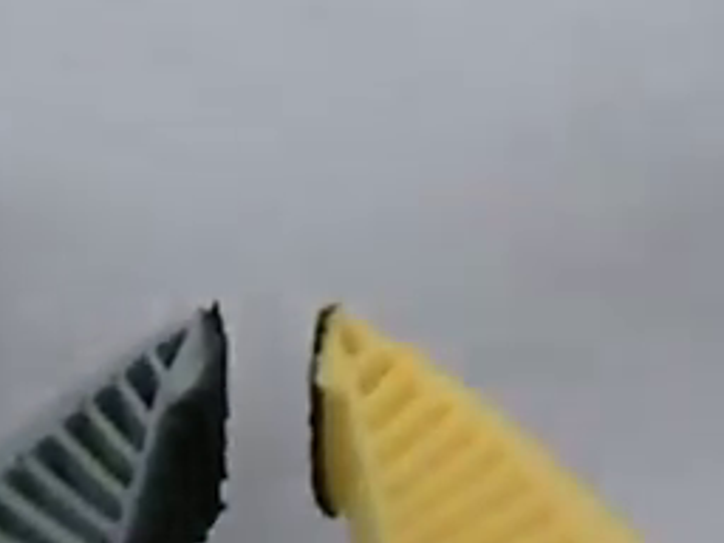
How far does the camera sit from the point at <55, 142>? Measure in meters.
0.171 meters, roughly.

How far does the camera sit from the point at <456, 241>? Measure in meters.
0.184 meters, roughly.

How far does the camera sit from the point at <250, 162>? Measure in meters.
0.175 meters, roughly.

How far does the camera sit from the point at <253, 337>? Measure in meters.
0.192 meters, roughly.

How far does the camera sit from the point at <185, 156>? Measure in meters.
0.174 meters, roughly.

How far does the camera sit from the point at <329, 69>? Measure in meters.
0.168 meters, roughly.

